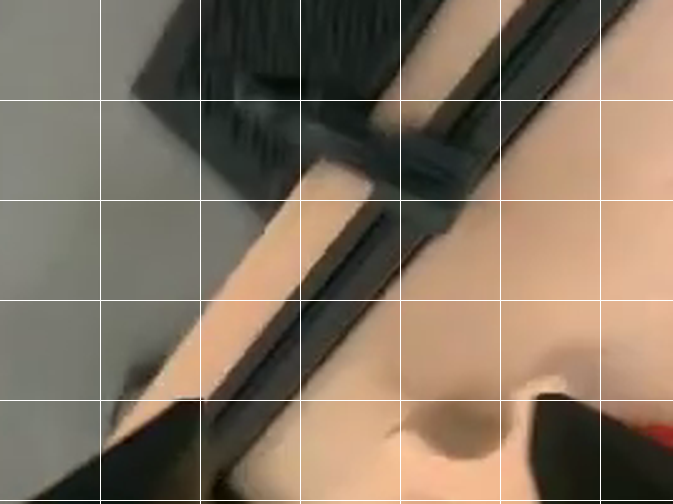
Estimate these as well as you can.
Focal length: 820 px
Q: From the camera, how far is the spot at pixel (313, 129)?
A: ~23.6 centimeters
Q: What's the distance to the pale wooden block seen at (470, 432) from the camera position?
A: ~26.3 centimeters
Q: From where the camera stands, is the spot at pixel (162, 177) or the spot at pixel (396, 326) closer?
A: The spot at pixel (396, 326)
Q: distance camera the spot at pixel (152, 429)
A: ~9.3 centimeters
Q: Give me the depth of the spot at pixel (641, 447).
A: ~8.8 centimeters
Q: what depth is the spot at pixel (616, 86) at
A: ~23.3 centimeters
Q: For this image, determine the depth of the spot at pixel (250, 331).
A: ~29.0 centimeters
